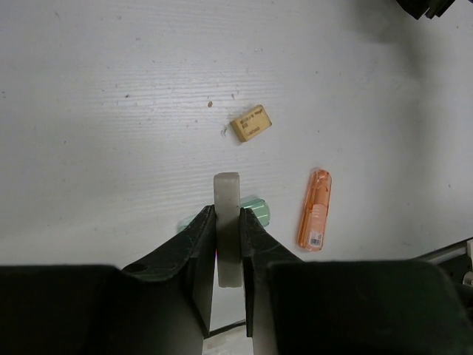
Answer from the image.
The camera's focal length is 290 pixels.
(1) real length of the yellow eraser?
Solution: 4 cm
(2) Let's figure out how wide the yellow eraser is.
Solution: 2 cm
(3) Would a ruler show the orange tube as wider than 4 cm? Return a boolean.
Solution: False
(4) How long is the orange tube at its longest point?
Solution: 8 cm
